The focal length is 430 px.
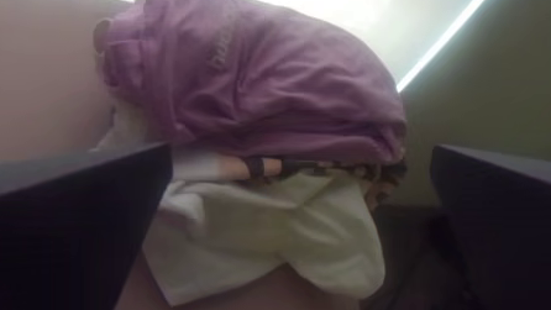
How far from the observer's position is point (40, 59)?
1.396ft

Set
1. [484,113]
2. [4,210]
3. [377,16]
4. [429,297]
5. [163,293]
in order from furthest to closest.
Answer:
1. [429,297]
2. [484,113]
3. [377,16]
4. [163,293]
5. [4,210]

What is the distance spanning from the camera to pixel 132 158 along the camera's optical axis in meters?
0.091

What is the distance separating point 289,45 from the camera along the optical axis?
0.413 meters

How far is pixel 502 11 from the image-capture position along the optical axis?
752 millimetres

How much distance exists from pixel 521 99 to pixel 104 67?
3.496 feet

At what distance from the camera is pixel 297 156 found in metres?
0.390

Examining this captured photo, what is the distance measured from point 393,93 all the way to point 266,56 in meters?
0.138

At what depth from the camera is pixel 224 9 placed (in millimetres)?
387

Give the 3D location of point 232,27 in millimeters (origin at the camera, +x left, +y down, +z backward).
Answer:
(41, -117, -382)

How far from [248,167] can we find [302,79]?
0.098 meters

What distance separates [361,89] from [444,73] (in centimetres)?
60.8

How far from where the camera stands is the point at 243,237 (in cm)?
39.6

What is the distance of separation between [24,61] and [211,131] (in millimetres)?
246

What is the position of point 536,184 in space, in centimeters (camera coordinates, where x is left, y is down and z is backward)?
(-4.4, 0.8, -6.4)

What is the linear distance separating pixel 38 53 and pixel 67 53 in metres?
0.036

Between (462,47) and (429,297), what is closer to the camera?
(462,47)

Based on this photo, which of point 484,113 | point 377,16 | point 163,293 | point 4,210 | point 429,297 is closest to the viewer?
point 4,210

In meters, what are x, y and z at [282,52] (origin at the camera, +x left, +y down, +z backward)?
(-0.006, -0.100, -0.406)

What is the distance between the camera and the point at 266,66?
39.6 centimetres

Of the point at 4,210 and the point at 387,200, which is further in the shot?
the point at 387,200

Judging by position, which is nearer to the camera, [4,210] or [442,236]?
[4,210]

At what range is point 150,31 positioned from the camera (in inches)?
13.56
